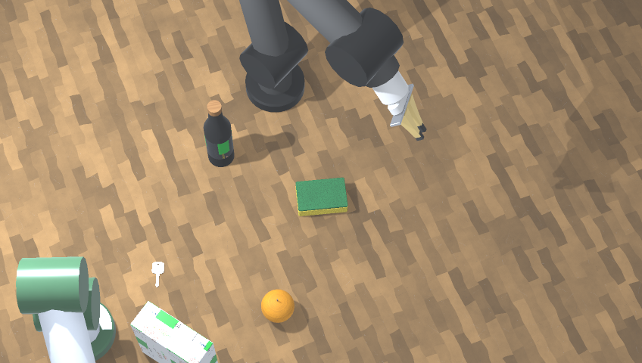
Relative to the camera, the key at x=157, y=271 sits at a depth of 2.44m.
Straight-line distance, the bottle at x=218, y=136 to the key at x=157, y=271: 0.32m.
The bottle at x=218, y=136 has a depth from the camera of 2.42m.
In this image, the depth of point x=206, y=132 is roughly 2.43m.
Point x=410, y=46 lies at a distance from the sponge at x=321, y=197 of about 0.47m.
The depth at the sponge at x=321, y=197 is 2.48m.
Going straight from point x=100, y=221 to point x=73, y=252 covers 0.09m.
